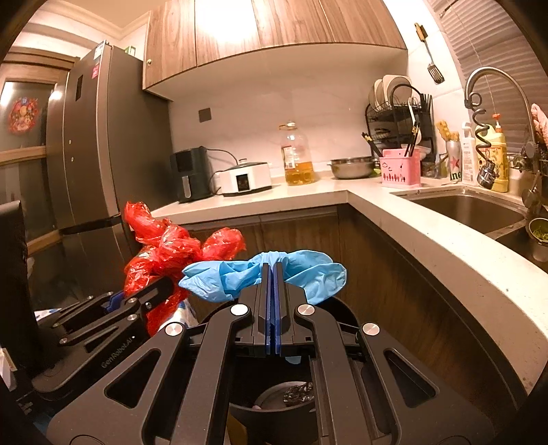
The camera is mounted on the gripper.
Which sits closer to the camera, the spot at pixel (396, 211) or the spot at pixel (175, 169), in this frame?
=> spot at pixel (396, 211)
What's the 3D distance the spot at pixel (396, 211) to the spot at pixel (187, 209) in cm? Number only.
=> 78.0
camera to the spot at pixel (402, 61) distance pls
[cm] Number only.
=> 77.8
Need depth of the spot at pixel (389, 228) from the camera. [cm] Number only.
=> 36.9
